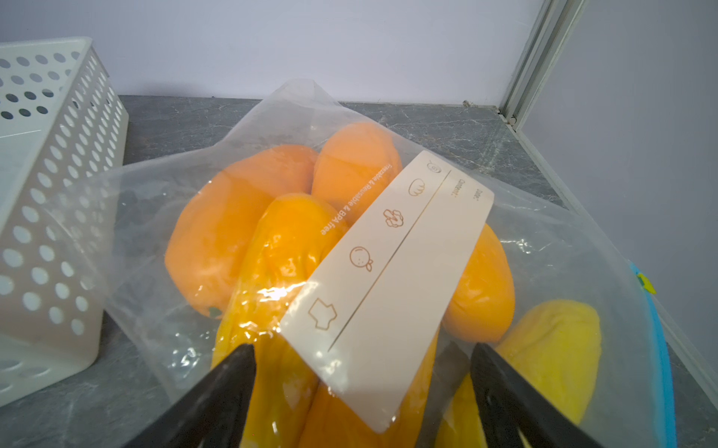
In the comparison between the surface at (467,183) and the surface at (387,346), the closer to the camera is the surface at (387,346).
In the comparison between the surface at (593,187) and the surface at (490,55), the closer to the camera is the surface at (593,187).
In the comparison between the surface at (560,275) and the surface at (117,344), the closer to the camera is the surface at (117,344).
